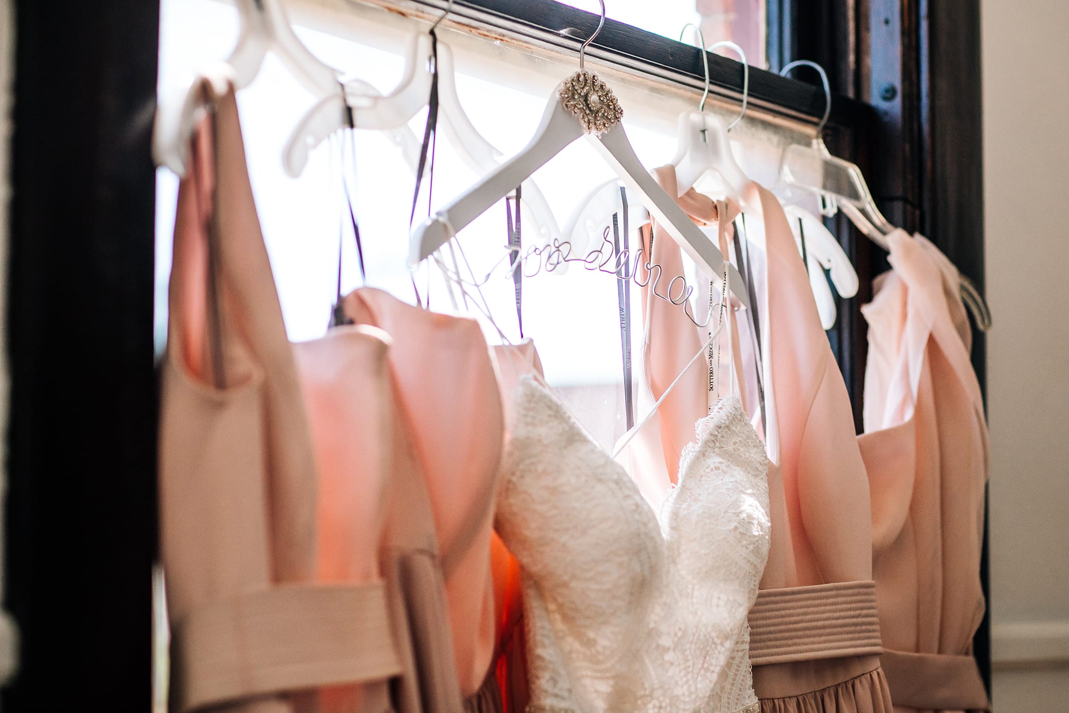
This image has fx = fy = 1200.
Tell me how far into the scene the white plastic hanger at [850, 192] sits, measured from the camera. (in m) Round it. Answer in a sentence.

From the viewpoint of this photo, the white plastic hanger at [850, 192] is 1.4 meters away.

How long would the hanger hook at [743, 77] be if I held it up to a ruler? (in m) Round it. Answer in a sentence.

A ruler laid along the hanger hook at [743, 77] would read about 0.1 meters.

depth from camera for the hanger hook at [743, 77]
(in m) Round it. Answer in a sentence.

The estimated depth of the hanger hook at [743, 77] from the camera is 1.4 meters.

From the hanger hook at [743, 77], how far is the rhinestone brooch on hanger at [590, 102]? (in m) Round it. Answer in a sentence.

The vector from the hanger hook at [743, 77] to the rhinestone brooch on hanger at [590, 102] has a length of 0.3 meters.

